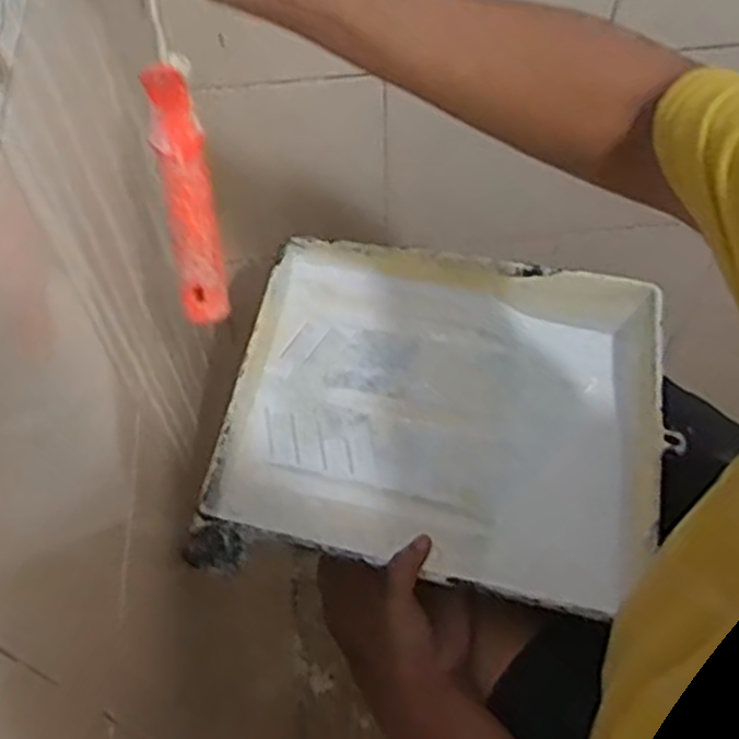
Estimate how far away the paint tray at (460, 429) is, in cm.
70.8
